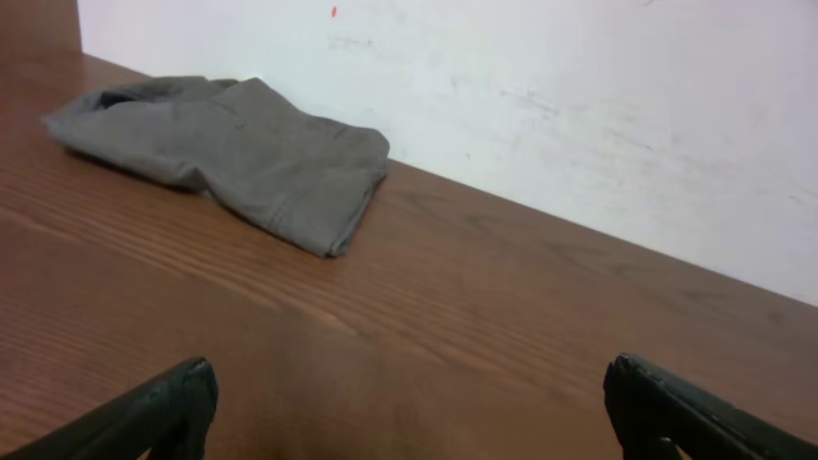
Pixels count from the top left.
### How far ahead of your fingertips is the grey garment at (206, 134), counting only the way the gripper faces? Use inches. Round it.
14 inches

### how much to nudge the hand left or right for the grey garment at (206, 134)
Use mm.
211 millimeters to the left

